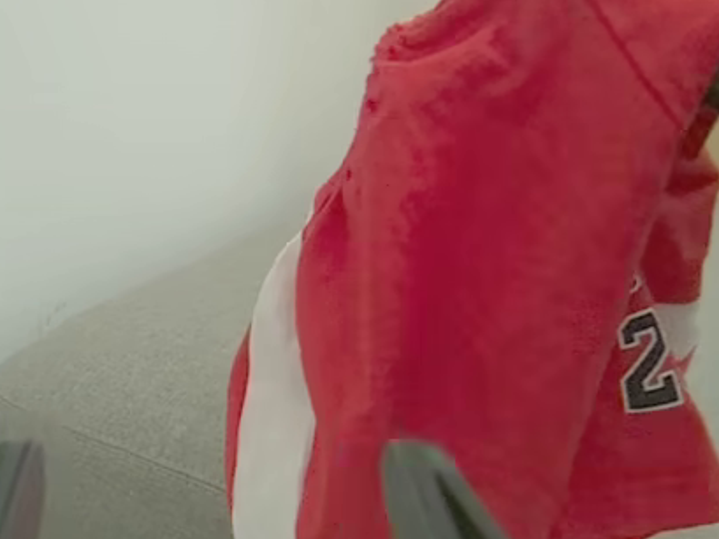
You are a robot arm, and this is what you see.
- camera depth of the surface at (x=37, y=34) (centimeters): 90.0
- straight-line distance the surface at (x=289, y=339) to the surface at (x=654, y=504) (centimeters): 12.6
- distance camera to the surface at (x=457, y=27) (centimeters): 26.2
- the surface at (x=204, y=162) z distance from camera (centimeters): 124.6
